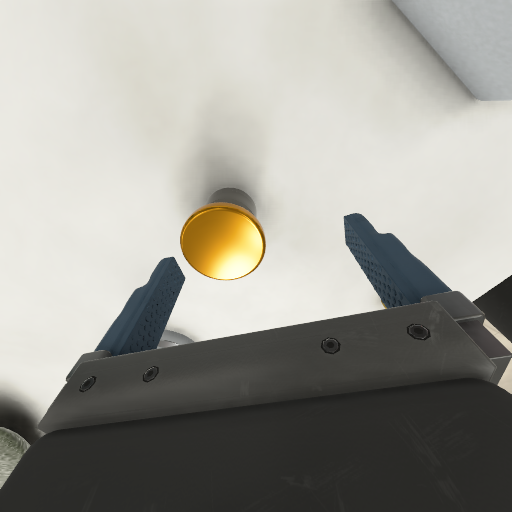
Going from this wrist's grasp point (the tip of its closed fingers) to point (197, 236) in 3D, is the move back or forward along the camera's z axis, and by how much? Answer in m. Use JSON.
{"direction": "forward", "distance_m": 0.067}

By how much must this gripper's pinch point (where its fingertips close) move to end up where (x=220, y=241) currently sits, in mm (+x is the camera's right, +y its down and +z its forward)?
(-35, -10, 69)

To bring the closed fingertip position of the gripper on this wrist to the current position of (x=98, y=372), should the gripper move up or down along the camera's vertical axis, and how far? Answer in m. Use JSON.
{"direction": "down", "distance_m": 0.040}

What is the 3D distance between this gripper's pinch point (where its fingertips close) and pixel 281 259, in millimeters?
189

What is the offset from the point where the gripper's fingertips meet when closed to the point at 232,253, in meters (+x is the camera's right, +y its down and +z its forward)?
(-0.024, 0.002, 0.077)

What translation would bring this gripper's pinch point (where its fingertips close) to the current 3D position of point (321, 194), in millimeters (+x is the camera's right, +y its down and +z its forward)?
(79, -71, 134)

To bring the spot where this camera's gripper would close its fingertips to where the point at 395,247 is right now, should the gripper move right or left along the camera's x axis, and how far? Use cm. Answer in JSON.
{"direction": "right", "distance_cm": 6.0}

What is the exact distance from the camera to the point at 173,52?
0.712 feet

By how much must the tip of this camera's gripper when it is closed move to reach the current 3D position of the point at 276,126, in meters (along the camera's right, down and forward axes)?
(0.021, -0.133, 0.095)

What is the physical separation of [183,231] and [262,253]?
0.255 ft

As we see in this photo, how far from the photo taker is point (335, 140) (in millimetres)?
256

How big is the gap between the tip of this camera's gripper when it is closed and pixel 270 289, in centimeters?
22.5

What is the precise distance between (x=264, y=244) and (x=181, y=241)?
7.9 cm

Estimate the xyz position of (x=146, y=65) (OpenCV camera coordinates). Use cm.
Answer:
(-10.3, -18.0, 22.2)

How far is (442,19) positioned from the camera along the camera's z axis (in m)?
0.177

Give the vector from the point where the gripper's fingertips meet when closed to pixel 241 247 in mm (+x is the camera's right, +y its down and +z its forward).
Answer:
(-15, -4, 73)

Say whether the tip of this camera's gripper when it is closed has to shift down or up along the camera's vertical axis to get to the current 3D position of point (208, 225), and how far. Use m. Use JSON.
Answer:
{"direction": "up", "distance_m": 0.024}

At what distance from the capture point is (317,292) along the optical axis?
374 millimetres

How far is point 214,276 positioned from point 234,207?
7.8cm

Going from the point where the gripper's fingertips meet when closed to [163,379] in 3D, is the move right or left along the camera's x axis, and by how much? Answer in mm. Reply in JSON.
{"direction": "left", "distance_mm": 26}
